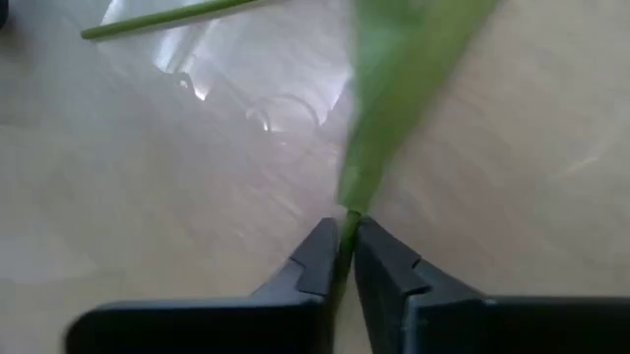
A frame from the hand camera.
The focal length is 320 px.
What depth would a depth sensor at the camera report for the spot at <613, 105>?
a) 5.1 cm
b) 7.7 cm
c) 2.2 cm
d) 3.3 cm
b)
Work out how far the spot at <214, 66> is from the leaf at <394, 88>.
a) 13.7 cm
b) 6.4 cm
c) 9.4 cm
d) 20.0 cm
b)
Could you tell me how far apart the green flower stem at <349, 230> and the spot at <613, 105> really are?
a) 4.6 cm
b) 7.4 cm
c) 11.9 cm
b)
5 cm: is the leaf at <394, 88> farther than that from the camera?
a) Yes
b) No
a)
Is the green flower stem at <349, 230> in excess of 22 cm from the lens?
a) No
b) Yes
a)
The spot at <544, 291> is how far from the camera?
a) 4.3 cm
b) 8.2 cm
b)
